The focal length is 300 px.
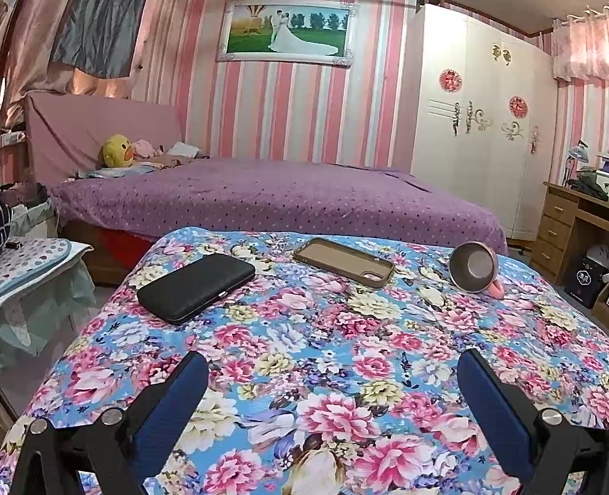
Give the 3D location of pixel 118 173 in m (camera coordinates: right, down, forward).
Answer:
(-1.011, -0.412, 1.393)

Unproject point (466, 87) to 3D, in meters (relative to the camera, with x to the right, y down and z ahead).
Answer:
(1.344, -1.411, 2.082)

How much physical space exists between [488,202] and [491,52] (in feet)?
4.773

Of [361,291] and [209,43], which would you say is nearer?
[361,291]

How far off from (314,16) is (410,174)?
189.9 cm

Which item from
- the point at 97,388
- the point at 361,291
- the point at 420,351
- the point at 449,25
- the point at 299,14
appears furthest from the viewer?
the point at 299,14

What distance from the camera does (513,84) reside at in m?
2.023

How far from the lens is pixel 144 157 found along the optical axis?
1.880 m

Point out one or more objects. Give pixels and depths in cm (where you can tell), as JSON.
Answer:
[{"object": "patterned cushion", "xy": [12, 271]}, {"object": "black case", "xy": [196, 288], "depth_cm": 34.1}, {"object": "brown phone case", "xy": [343, 263], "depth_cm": 46.0}, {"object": "table", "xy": [331, 349], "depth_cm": 28.6}]

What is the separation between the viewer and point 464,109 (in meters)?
2.145

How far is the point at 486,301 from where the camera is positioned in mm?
384

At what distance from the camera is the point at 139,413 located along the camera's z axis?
0.218 ft

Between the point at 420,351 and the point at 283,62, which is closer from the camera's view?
the point at 420,351

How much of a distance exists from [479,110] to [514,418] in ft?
9.281

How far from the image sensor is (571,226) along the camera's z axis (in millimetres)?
1554

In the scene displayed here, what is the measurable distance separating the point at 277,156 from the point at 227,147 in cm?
52.0

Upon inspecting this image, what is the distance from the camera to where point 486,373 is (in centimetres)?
8.3

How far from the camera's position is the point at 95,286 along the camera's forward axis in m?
1.202
